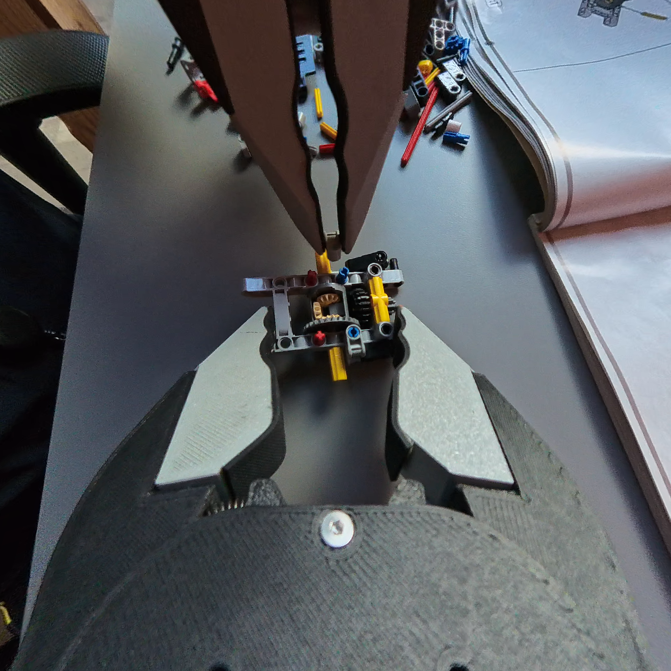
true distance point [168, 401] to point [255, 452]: 0.032 m
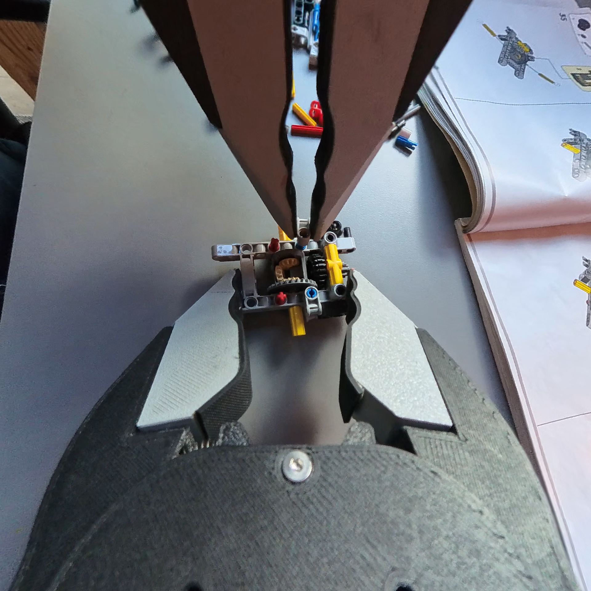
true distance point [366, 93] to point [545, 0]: 0.357 m
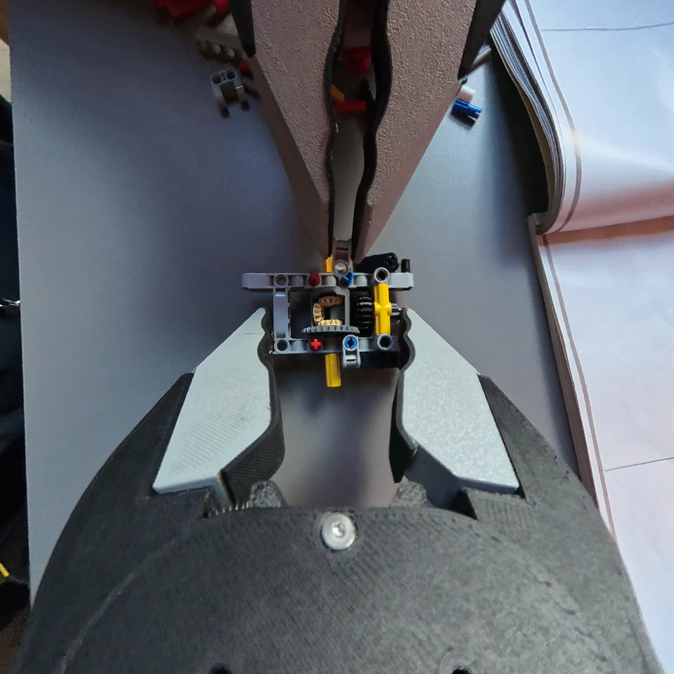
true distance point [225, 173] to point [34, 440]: 0.179 m
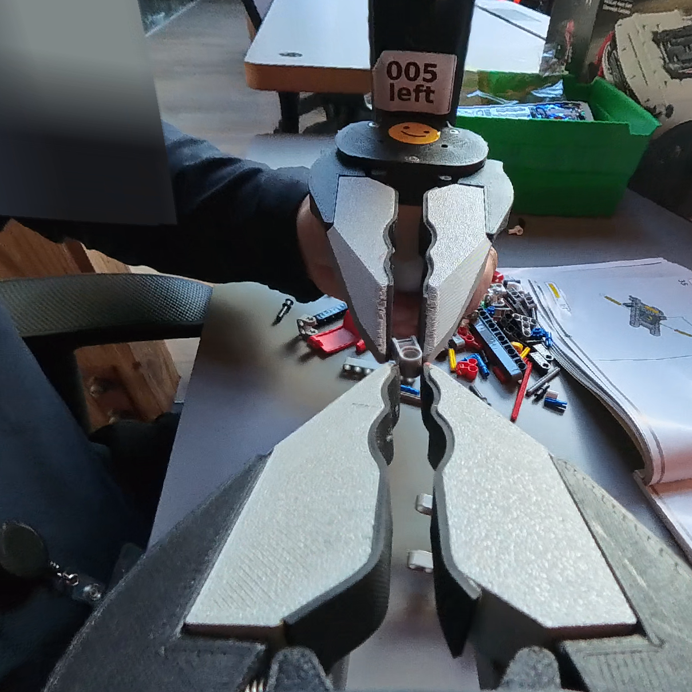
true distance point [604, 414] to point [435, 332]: 0.218 m
